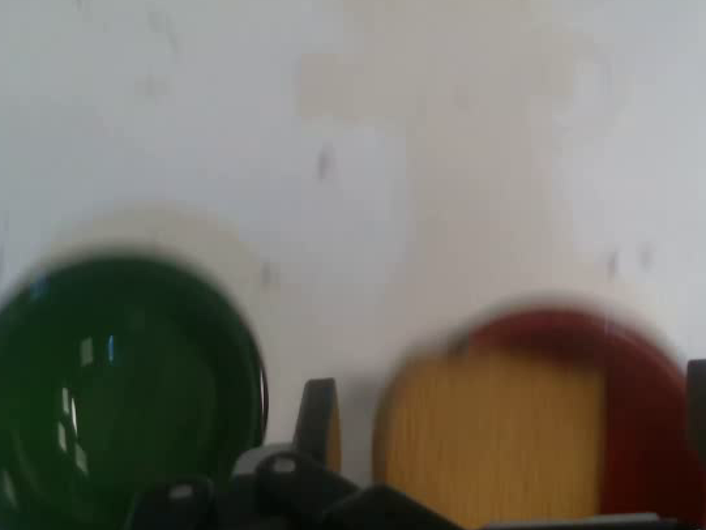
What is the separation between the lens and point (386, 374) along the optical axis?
17.09 inches

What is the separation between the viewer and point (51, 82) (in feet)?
1.539

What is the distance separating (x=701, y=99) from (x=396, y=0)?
187 millimetres

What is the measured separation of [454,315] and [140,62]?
237 mm

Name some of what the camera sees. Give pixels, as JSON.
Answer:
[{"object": "red plate", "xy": [638, 418]}, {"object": "toast", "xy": [496, 431]}]

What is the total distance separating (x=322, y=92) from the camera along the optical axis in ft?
1.522

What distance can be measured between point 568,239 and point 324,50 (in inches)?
7.11

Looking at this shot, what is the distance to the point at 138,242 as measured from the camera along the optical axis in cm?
45.0

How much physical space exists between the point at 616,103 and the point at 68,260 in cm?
32.6

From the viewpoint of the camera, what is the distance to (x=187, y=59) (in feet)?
1.542

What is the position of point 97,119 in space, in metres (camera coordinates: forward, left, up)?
(0.464, 0.149, 0.085)

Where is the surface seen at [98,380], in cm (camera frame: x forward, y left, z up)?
(43.5, 13.8, -6.3)

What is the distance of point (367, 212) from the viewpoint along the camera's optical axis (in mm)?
450

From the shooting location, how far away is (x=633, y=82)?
18.11 inches

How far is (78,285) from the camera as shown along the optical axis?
0.440 m
